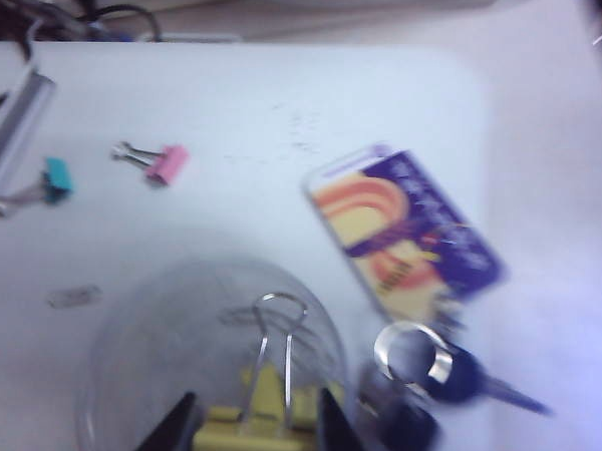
Input: Which has the larger distance to the camera, the point at (36, 213) or the point at (90, 13)? Tell me briefly.
Output: Farther: the point at (90, 13)
Input: Tell me which of the point at (418, 240) and the point at (424, 119) sits nearer to the lens. Tell me briefly.
Output: The point at (418, 240) is the nearer one.
Input: How far is it from the point at (90, 13) over to the point at (308, 406)? Tell me briefly.
Output: Close to 42.4 centimeters.
Input: please estimate depth for the point at (308, 406)
Tell me briefly.
Output: Roughly 21.5 centimeters.
Input: What's the distance to the point at (600, 377) from the camera position? Tell me briefly.
Output: 27.0 centimeters.
